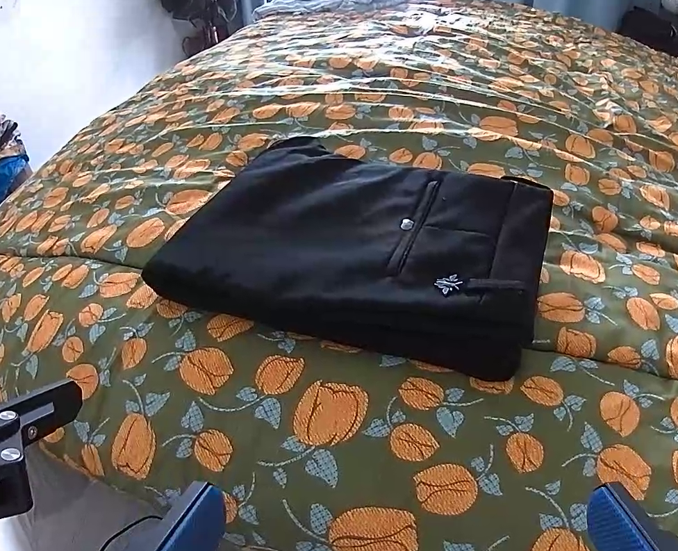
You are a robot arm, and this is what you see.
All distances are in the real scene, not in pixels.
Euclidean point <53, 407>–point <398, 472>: 0.200 m
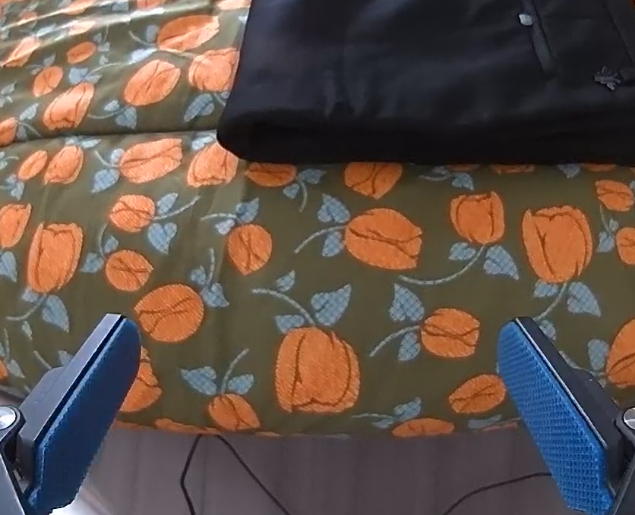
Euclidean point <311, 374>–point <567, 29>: 0.291 m
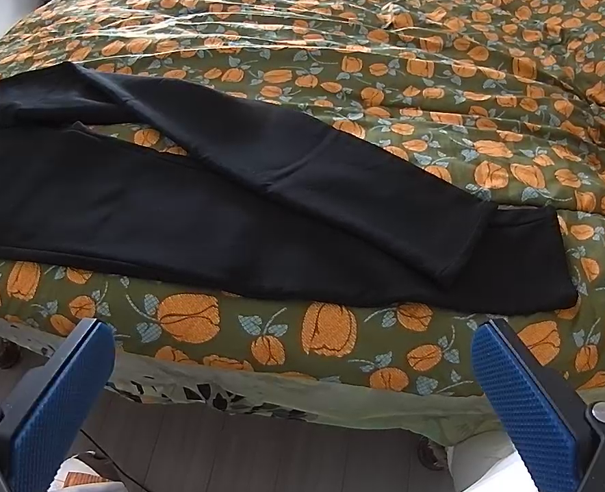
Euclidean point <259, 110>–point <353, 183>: 0.208 m
